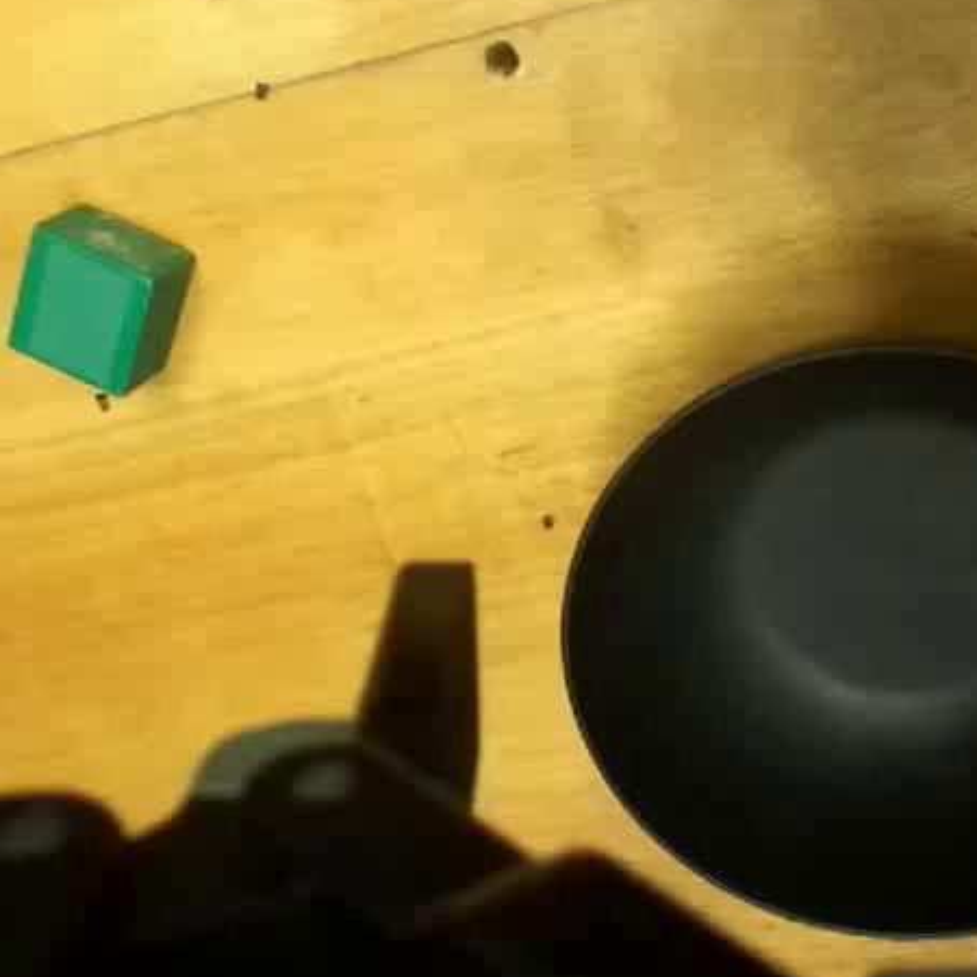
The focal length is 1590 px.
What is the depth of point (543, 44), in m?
0.408
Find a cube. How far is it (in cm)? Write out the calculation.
Position in the image: (96, 305)
Edges: (72, 378), (125, 218)
Size in the image = √((125 - 72)² + (378 - 218)²) = 169 px
Actual size ≈ 4.7 cm
Depth = focal length · actual size / size in the image = 1590 · 4.7 / 169 = 44.2 cm
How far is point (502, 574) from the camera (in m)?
0.469
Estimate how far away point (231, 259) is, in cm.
45.1
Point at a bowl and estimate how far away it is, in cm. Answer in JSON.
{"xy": [906, 543], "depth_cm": 43.5}
